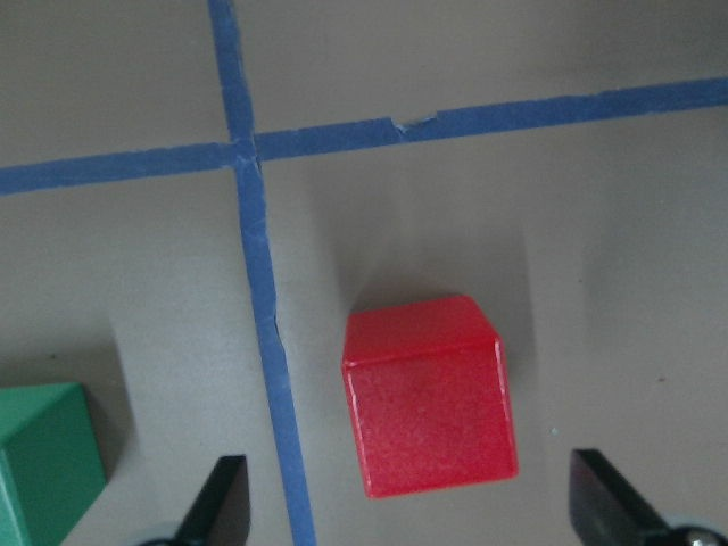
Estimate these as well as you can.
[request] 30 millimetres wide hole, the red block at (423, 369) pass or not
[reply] no
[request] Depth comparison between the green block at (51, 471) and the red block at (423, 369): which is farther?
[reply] green block
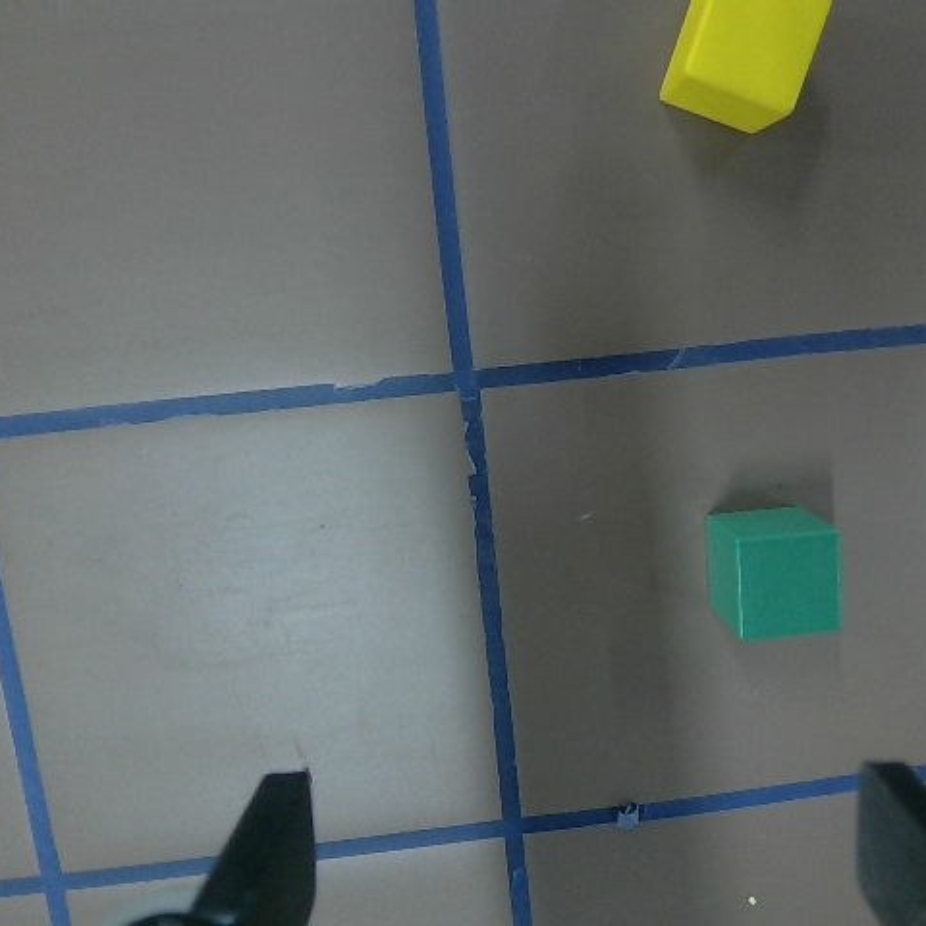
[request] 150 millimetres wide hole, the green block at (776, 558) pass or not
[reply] yes
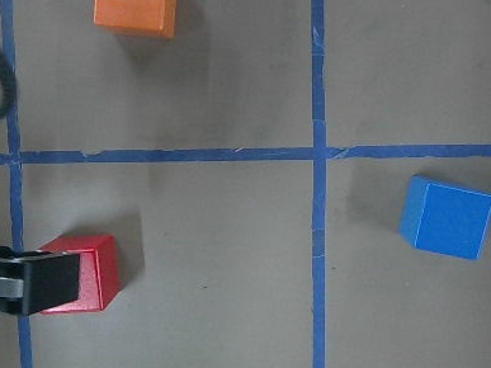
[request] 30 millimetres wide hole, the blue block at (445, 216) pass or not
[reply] no
